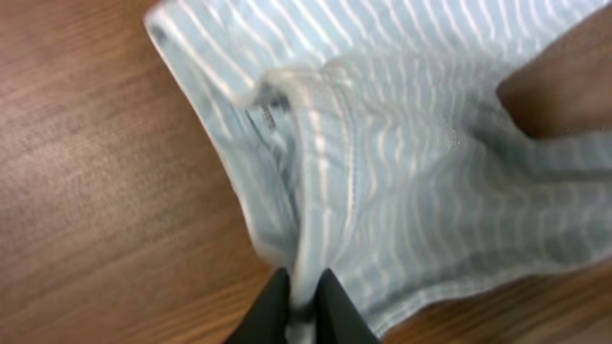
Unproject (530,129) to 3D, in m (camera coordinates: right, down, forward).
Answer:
(0.138, -0.027, 0.190)

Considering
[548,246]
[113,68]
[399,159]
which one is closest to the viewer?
[113,68]

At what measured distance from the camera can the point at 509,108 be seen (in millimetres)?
185

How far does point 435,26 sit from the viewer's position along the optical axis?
0.553ft

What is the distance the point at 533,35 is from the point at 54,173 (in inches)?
10.60

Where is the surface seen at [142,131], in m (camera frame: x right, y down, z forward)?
(-0.081, -0.021, 0.153)

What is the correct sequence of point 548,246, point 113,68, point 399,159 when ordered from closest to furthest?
point 113,68 → point 399,159 → point 548,246

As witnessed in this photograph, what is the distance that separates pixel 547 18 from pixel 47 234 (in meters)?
0.296

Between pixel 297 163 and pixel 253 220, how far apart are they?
0.039 m

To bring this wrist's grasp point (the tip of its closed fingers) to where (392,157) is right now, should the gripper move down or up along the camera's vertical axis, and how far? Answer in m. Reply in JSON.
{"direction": "up", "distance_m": 0.043}

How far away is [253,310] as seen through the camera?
6.7 cm

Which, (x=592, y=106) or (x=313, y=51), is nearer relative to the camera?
(x=313, y=51)

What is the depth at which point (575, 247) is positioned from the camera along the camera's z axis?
0.664 feet

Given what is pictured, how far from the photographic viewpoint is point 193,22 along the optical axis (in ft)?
0.486

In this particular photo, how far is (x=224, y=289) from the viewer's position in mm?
170

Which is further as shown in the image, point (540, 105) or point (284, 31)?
point (540, 105)

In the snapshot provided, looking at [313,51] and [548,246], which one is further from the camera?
[548,246]

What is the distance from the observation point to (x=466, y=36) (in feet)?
0.565

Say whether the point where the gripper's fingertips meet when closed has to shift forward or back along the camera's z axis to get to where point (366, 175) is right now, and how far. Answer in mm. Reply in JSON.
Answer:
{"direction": "forward", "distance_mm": 78}

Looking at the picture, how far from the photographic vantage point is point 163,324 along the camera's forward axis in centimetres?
16.7

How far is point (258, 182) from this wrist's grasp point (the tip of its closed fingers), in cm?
8.0

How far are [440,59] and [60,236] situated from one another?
219 mm

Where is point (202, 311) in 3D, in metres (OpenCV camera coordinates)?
(-0.058, 0.076, 0.170)

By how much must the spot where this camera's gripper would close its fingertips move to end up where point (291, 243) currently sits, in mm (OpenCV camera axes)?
(-8, 5, 77)

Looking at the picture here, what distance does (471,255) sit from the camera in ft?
0.636

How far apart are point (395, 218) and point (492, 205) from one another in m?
0.065

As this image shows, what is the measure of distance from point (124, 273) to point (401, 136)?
0.165m
